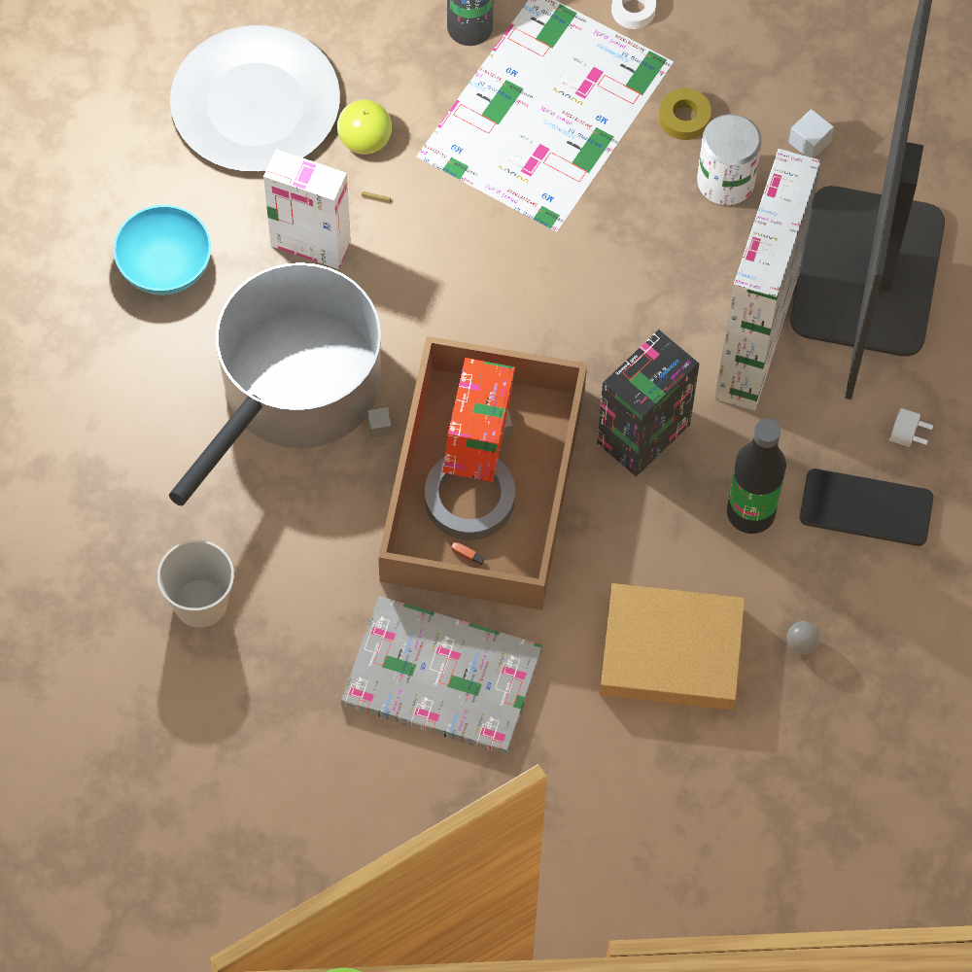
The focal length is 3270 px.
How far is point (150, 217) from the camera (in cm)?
412.2
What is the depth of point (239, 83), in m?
4.239
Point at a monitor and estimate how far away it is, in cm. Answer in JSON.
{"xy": [851, 243], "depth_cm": 414.2}
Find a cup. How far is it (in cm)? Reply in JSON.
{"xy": [196, 581], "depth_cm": 394.8}
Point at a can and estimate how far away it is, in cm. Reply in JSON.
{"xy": [729, 159], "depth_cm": 407.6}
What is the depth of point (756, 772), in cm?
385.9
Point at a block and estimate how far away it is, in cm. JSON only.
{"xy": [811, 134], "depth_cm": 417.4}
